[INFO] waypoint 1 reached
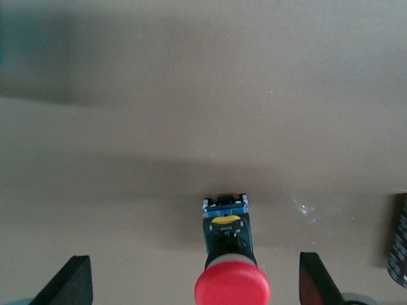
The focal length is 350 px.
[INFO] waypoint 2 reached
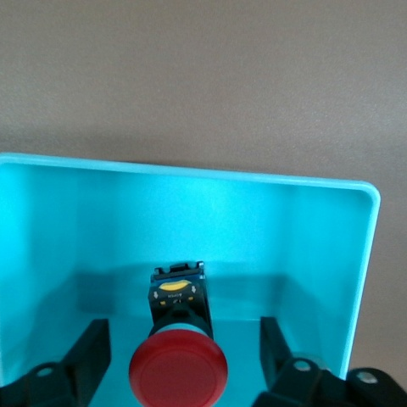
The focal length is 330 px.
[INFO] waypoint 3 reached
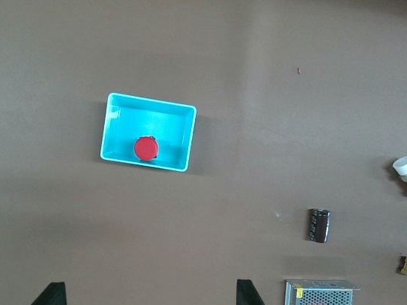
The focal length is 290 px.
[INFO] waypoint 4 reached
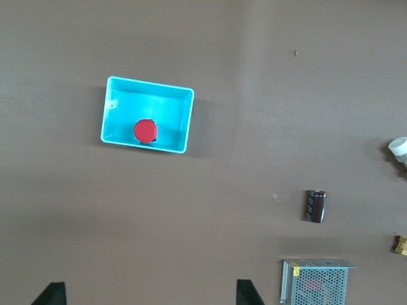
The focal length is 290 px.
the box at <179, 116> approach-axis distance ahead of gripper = 395 mm.
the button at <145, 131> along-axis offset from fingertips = 314 mm.
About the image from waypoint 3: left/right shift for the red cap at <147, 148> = Left: 29 mm.
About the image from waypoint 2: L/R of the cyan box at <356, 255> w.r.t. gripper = Right.
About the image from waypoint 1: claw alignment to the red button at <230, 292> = Right: 16 mm, then down: 19 mm.
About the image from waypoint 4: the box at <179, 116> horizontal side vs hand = Right.
